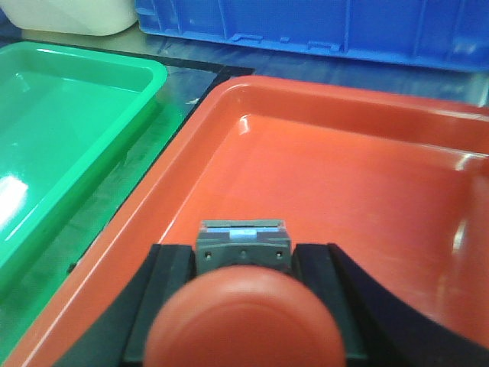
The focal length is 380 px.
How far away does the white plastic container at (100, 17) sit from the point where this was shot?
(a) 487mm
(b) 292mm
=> a
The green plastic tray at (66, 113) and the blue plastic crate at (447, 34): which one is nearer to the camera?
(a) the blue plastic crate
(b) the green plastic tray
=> a
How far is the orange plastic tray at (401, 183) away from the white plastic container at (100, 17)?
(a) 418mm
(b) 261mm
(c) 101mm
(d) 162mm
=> a
